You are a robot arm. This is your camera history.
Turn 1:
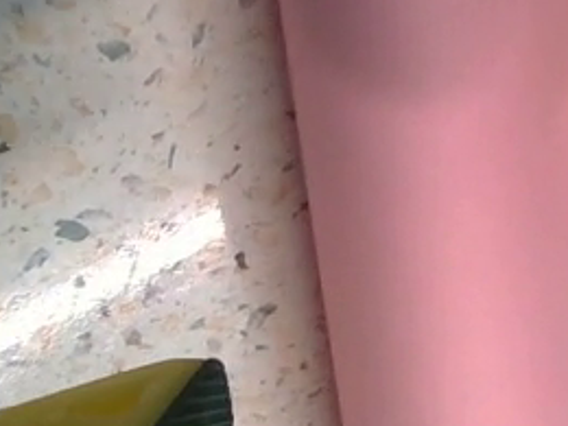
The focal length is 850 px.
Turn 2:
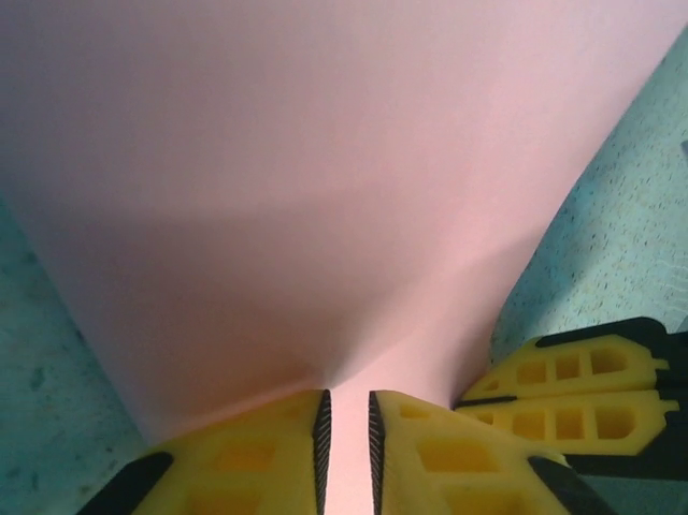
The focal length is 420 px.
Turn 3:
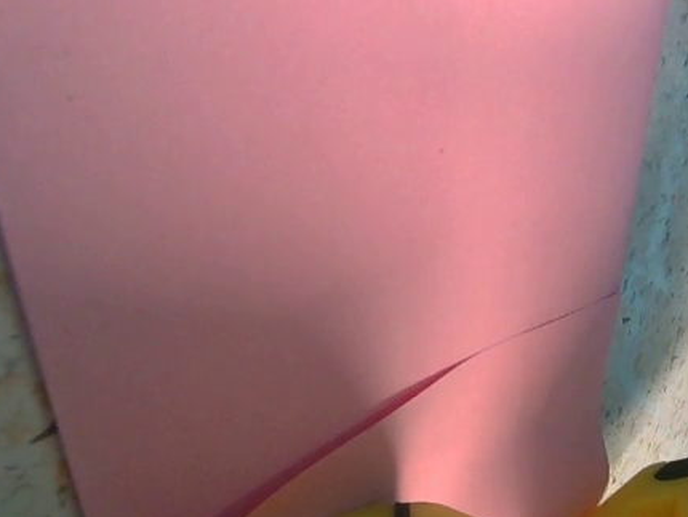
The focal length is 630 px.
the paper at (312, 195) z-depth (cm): 6.6
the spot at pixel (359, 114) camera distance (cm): 6.7
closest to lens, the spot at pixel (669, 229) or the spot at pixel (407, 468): spot at pixel (407, 468)
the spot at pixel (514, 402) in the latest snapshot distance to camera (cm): 10.6
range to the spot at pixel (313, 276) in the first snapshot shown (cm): 15.6
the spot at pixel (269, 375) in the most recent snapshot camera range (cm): 6.7
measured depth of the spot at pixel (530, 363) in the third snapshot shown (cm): 10.6
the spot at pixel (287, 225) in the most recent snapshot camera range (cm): 6.4
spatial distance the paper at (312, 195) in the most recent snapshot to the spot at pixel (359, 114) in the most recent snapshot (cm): 1.0
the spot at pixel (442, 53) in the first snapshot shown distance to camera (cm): 12.4
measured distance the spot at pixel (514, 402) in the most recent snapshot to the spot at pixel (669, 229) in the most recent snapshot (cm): 6.4
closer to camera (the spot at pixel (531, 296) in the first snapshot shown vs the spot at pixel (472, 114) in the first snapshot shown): spot at pixel (472, 114) in the first snapshot shown
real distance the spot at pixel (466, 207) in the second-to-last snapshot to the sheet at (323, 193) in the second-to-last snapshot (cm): 5.3
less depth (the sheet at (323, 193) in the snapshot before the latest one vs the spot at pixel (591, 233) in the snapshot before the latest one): sheet at (323, 193) in the snapshot before the latest one
